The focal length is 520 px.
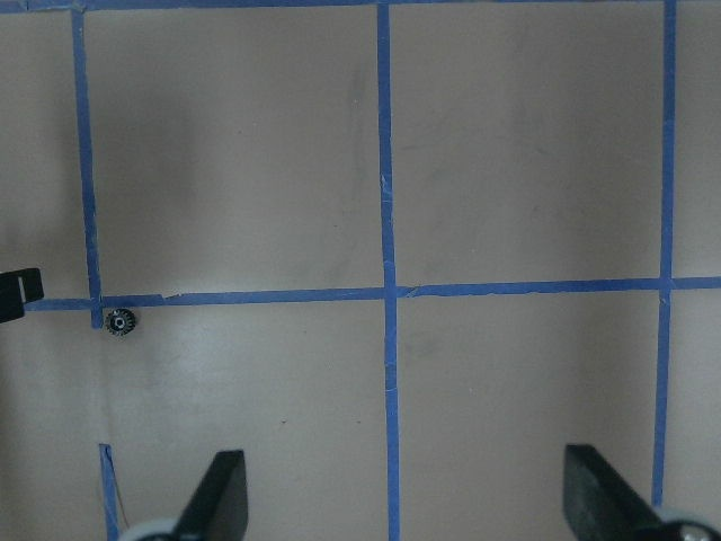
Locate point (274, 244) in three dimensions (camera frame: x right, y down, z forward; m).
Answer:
(-0.077, -0.019, 0.434)

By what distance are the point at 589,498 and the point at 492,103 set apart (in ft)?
1.182

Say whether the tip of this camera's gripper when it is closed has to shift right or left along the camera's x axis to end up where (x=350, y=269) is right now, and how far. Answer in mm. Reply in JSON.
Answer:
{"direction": "left", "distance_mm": 24}

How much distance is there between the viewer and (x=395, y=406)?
45.1 centimetres

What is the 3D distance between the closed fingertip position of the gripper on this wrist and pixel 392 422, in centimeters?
30.3

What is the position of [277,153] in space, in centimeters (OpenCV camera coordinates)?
(-7.3, -9.3, 42.7)

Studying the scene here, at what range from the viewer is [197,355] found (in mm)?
441

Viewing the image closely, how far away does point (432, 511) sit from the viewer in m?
0.462

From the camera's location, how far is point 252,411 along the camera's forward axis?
17.61 inches

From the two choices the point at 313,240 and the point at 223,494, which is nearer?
the point at 223,494

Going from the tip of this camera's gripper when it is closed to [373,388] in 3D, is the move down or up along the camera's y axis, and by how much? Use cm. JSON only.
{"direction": "down", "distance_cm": 4.4}

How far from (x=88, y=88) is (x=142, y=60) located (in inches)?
1.93

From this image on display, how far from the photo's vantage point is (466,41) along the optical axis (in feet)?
1.389

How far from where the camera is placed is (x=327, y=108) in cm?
42.5

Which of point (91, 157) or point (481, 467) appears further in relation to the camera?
point (481, 467)

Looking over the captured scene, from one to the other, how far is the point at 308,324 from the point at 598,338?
0.826ft

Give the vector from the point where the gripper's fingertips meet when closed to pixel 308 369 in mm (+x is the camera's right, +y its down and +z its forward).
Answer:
(-61, 27, 286)

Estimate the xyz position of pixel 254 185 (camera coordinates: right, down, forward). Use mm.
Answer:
(-93, -67, 429)

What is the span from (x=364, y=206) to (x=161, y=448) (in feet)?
0.887

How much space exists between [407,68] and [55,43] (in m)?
0.281

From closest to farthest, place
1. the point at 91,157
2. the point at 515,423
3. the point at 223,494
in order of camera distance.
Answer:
1. the point at 223,494
2. the point at 91,157
3. the point at 515,423

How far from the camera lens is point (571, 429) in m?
0.459

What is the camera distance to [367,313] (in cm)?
44.3

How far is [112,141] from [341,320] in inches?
9.35

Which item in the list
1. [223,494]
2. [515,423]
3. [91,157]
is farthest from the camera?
[515,423]

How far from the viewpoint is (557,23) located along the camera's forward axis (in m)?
0.425
